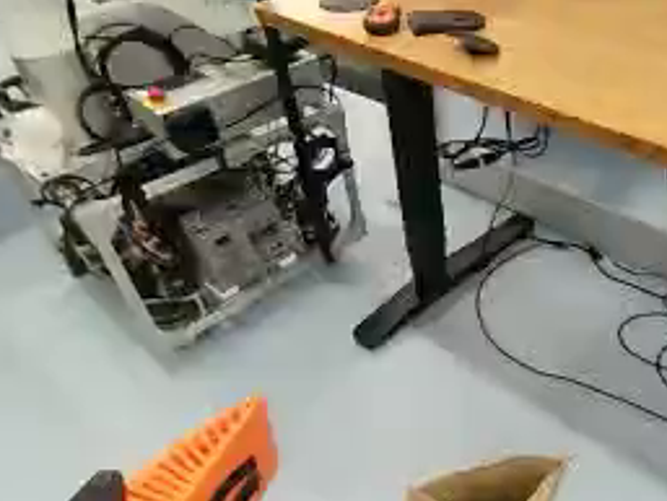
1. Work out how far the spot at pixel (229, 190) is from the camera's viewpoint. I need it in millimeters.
Around 1440 mm
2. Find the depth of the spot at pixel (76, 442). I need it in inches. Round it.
Around 53 in
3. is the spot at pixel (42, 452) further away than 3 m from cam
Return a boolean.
False
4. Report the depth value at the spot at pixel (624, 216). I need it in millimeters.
Around 1369 mm
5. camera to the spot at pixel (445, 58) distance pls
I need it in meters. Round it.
Around 0.79 m
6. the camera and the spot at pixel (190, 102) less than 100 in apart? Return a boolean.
True
